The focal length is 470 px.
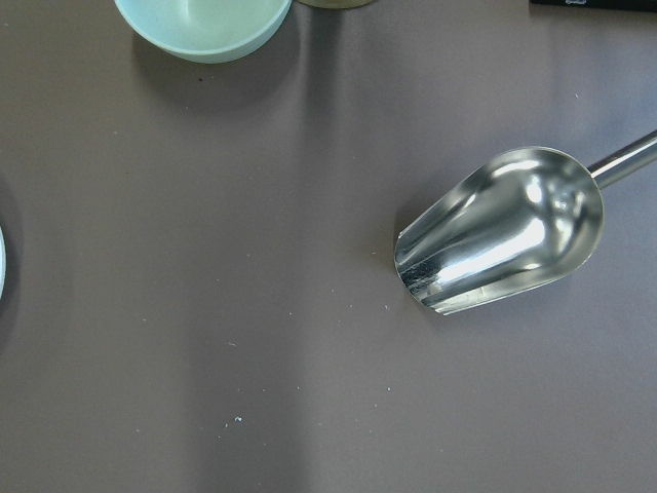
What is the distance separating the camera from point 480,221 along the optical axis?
0.349 m

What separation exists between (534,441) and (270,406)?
204mm

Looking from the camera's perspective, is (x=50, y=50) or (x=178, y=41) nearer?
(x=178, y=41)

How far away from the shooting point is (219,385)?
36.9cm

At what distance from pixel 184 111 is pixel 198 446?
264mm

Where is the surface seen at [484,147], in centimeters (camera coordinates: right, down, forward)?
(12.2, -7.7, 37.6)

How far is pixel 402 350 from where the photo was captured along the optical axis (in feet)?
1.207

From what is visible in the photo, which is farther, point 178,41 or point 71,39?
point 71,39

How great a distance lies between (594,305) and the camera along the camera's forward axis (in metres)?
0.367

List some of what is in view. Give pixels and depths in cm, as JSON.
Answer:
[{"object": "metal scoop", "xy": [503, 241], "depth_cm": 34.9}]

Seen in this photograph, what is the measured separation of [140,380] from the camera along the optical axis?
371mm

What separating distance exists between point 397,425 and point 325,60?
0.293 m

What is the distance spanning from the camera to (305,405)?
36.7 cm

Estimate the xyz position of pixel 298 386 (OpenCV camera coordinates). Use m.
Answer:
(-0.025, 0.110, 0.368)

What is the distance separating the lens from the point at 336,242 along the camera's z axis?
1.225ft

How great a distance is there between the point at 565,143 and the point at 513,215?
83 millimetres

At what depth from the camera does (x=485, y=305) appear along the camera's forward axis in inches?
14.50
